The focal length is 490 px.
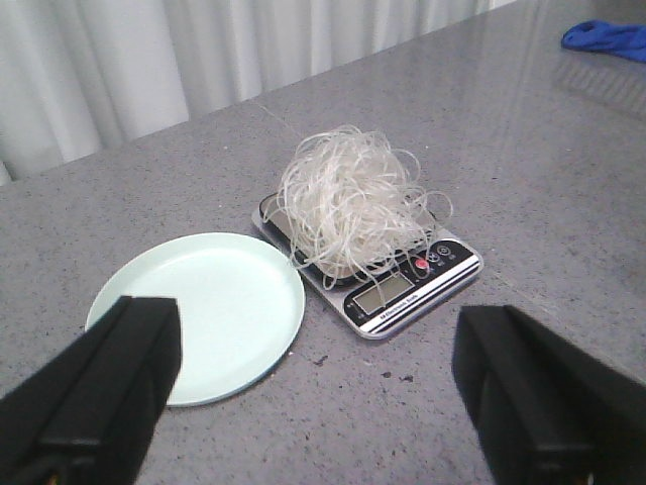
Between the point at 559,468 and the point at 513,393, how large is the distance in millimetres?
12

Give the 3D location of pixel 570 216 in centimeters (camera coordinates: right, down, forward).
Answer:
(26.9, -0.4, 54.4)

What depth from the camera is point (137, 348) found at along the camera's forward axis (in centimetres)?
8.8

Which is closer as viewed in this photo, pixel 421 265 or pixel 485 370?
pixel 485 370

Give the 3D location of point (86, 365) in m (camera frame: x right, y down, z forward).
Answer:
(-0.039, 0.024, 0.082)

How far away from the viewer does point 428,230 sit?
1.574ft

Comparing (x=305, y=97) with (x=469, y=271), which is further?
(x=305, y=97)

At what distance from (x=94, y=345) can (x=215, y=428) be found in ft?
1.030

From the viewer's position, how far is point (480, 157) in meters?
0.635

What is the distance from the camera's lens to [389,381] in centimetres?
39.4

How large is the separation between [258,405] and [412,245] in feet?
0.622

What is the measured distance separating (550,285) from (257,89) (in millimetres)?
521

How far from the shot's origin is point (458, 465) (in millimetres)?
345

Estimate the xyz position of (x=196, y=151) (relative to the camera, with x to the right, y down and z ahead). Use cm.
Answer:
(-17.2, -9.3, 66.9)

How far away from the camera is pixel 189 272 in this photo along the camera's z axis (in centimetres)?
48.5

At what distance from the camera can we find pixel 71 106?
0.623 meters

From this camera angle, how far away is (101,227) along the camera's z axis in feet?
1.803

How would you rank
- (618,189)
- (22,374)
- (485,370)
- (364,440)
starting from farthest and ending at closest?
(618,189), (22,374), (364,440), (485,370)

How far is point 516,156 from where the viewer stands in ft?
2.086

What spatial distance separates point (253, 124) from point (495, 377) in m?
0.666

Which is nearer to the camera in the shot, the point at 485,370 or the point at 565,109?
the point at 485,370

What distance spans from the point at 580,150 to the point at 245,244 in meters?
0.450

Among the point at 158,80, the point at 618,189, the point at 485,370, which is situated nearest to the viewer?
the point at 485,370
